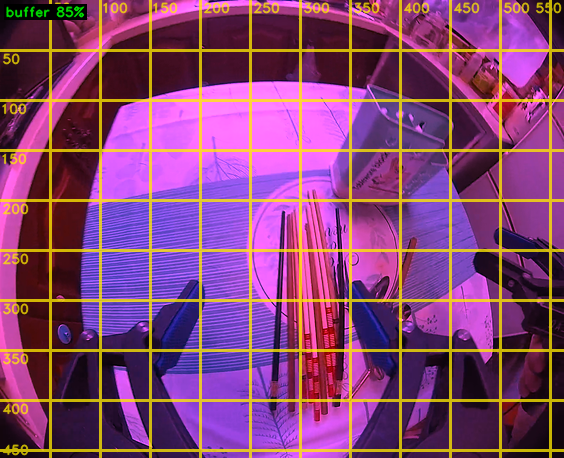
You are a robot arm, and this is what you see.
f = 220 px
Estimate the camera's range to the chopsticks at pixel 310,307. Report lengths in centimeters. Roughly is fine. 26 cm
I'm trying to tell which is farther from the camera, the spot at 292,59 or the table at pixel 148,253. The spot at 292,59
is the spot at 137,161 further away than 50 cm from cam No
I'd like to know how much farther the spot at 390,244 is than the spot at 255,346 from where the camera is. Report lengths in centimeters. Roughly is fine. 8 cm
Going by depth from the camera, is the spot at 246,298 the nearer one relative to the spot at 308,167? Yes
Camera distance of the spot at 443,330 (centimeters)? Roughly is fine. 27 cm
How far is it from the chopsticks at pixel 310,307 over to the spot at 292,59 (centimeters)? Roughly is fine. 97 cm
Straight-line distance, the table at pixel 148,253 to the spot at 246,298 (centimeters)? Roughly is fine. 15 cm
